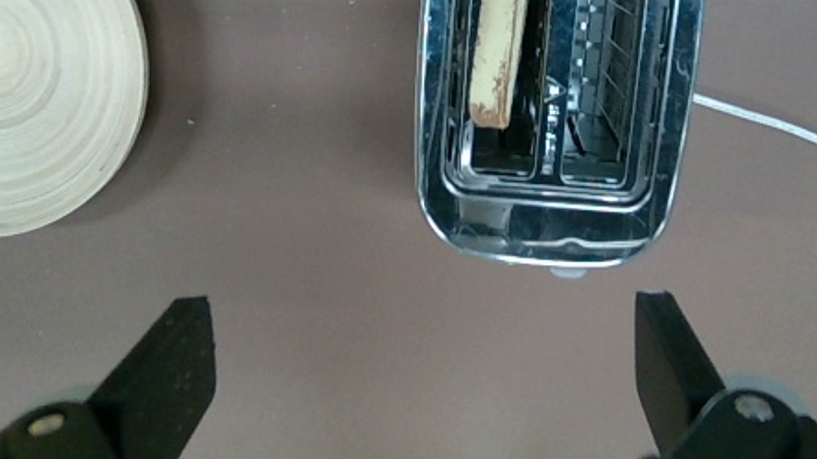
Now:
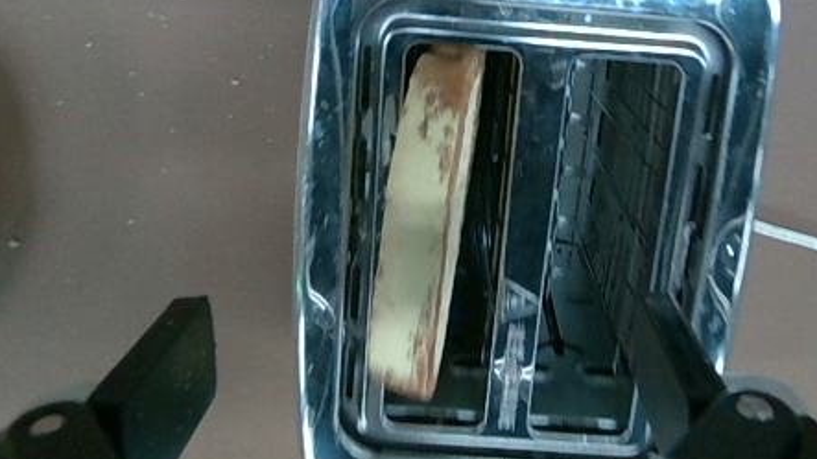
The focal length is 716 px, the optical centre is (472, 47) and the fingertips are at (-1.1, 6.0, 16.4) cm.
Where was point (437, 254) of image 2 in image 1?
[510, 30]
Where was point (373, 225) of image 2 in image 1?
[467, 45]
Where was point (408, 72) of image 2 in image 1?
out of view
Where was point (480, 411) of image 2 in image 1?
[531, 168]
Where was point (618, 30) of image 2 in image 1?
out of view
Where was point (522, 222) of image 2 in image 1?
[557, 39]
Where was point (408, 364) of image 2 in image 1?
[492, 97]
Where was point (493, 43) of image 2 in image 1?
out of view
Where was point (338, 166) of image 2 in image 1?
[446, 6]
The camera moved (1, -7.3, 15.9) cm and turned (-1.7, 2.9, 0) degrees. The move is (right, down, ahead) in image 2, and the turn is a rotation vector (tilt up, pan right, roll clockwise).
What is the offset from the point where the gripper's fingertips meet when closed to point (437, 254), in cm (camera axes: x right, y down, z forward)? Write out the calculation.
Match in image 1: (510, 30)
Lens distortion: small
Without the rotation = (510, 30) rotated by (1.7, -2.9, 0) degrees = (474, 9)
Disparity in y = 9 - 254 = -245 px
Pixels from centre = 9 - 47 = -38 px
Depth = (focal length * move down - pixels from centre * move ahead) / disparity = (716 * (-7.3) - (-38) * 15.9) / (-245) = (-5226.8 - (-604.2)) / (-245) = -4622.6 / (-245) = 18.9 cm
Right of the camera = (x - centre x) * depth / focal length = (437 - 472) * 18.9 / 716 = -0.9 cm
Down from the camera = (y - centre y) * depth / focal length = (254 - 47) * 18.9 / 716 = 5.5 cm
From the fingertips = (right, down, depth) - fingertips = (-0.9, 5.5, 18.9) - (-1.1, 6.0, 16.4) = (0.2, -0.5, 2.5) cm
Would the fingertips close on that exact spot? no
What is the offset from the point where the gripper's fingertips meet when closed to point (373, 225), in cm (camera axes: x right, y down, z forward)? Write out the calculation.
Match in image 1: (467, 45)
Lens distortion: small
Without the rotation = (467, 45) rotated by (1.7, -2.9, 0) degrees = (431, 24)
Disparity in y = 24 - 225 = -201 px
Pixels from centre = 24 - 47 = -23 px
Depth = (focal length * move down - pixels from centre * move ahead) / disparity = (716 * (-7.3) - (-23) * 15.9) / (-201) = (-5226.8 - (-365.7)) / (-201) = -4861.1 / (-201) = 24.2 cm
Right of the camera = (x - centre x) * depth / focal length = (373 - 472) * 24.2 / 716 = -3.3 cm
Down from the camera = (y - centre y) * depth / focal length = (225 - 47) * 24.2 / 716 = 6.0 cm
From the fingertips = (right, down, depth) - fingertips = (-3.3, 6.0, 24.2) - (-1.1, 6.0, 16.4) = (-2.2, 0.0, 7.8) cm
Would the fingertips close on that exact spot? no
